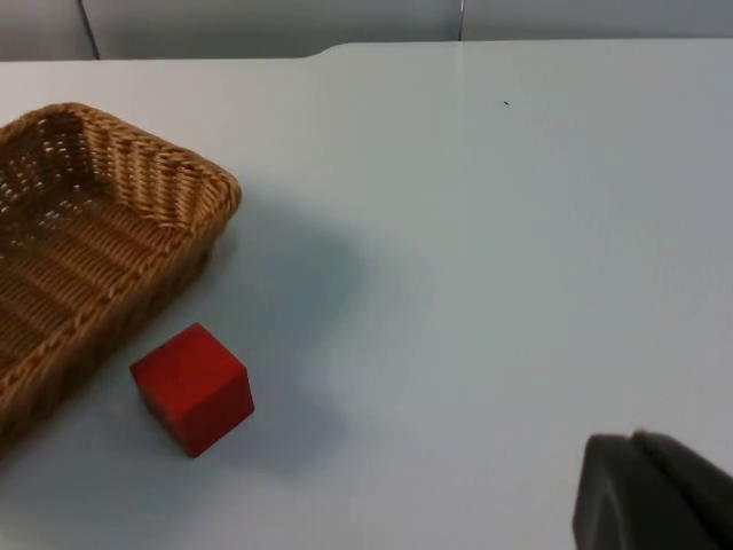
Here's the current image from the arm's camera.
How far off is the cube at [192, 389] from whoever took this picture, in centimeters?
~41.2cm
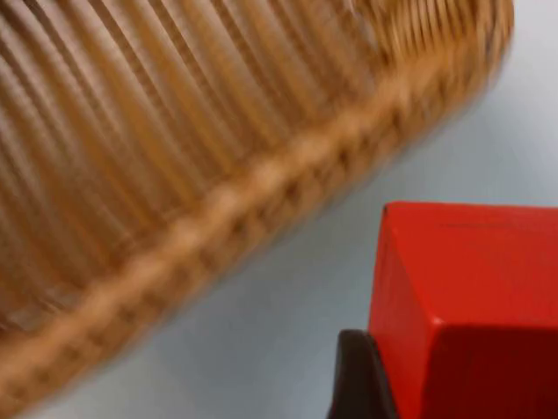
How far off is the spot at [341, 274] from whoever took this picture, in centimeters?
~34.0cm
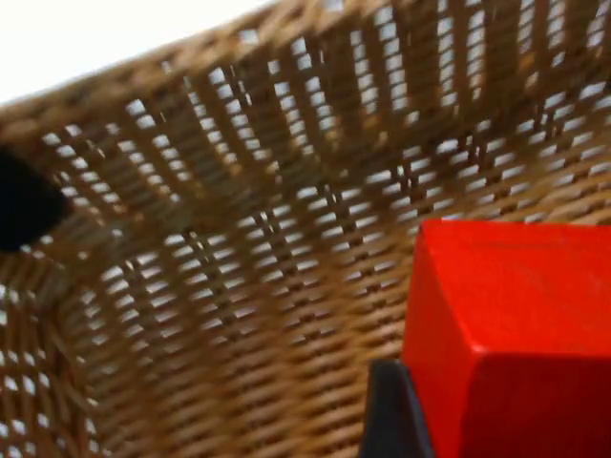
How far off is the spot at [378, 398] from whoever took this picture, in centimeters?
~9.9cm
